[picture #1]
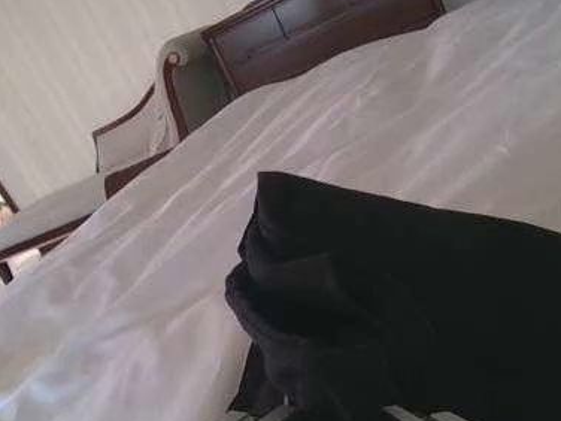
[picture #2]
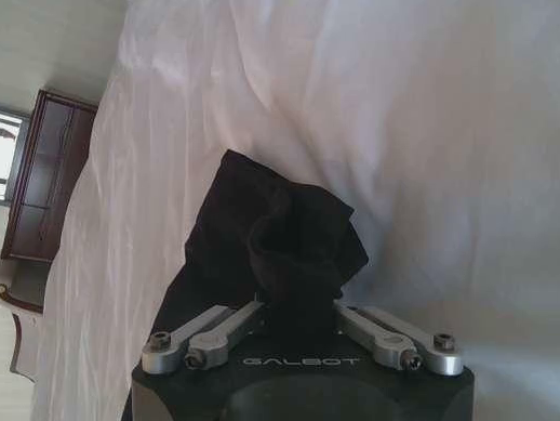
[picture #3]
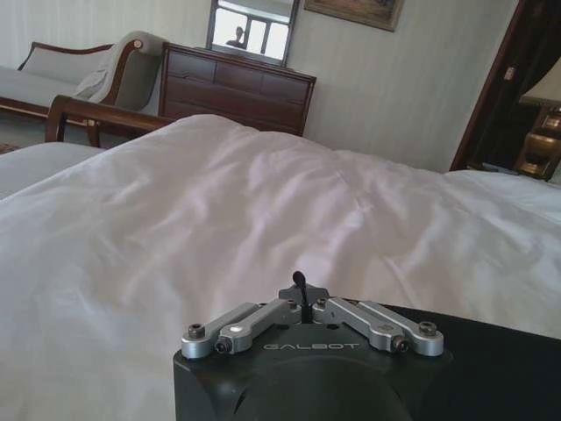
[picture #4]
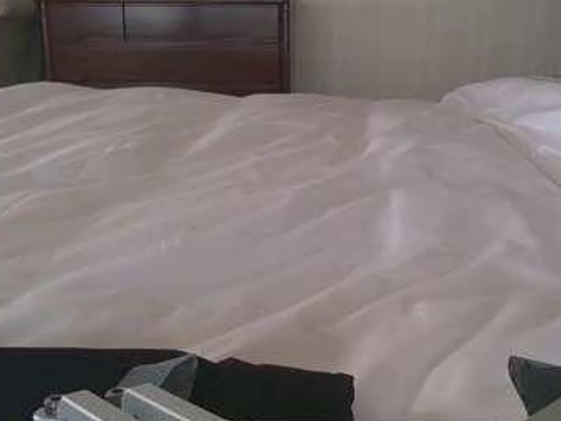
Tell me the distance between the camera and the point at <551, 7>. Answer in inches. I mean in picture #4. About 131.2in from the camera.
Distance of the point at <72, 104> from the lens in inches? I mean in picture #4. I'd say 53.4in.
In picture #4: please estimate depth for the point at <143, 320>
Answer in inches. Around 18.9in.
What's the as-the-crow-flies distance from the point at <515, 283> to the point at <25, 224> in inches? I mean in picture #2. Around 125.0in.
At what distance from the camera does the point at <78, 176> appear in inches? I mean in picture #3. Looks like 18.6in.
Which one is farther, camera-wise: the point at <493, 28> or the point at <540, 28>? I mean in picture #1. The point at <493, 28> is the more distant one.
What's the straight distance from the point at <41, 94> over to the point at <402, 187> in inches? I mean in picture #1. Best guess: 154.7in.
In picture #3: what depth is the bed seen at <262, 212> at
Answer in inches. Looks like 21.3in.
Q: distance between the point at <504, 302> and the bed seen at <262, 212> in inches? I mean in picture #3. roughly 13.8in
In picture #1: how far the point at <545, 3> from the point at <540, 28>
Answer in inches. Close to 7.3in.
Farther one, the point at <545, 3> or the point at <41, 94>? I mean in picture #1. The point at <41, 94>, by depth.
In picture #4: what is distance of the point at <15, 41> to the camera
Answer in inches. Roughly 122.1in.
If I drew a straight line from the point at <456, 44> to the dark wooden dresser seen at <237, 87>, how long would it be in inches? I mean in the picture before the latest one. Roughly 77.2in in a straight line.
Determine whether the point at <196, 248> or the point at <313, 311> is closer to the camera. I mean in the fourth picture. Pretty sure it's the point at <313, 311>.
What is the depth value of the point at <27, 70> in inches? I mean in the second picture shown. 114.5in from the camera.
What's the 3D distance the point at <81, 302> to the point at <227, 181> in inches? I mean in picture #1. Somewhere around 11.0in.
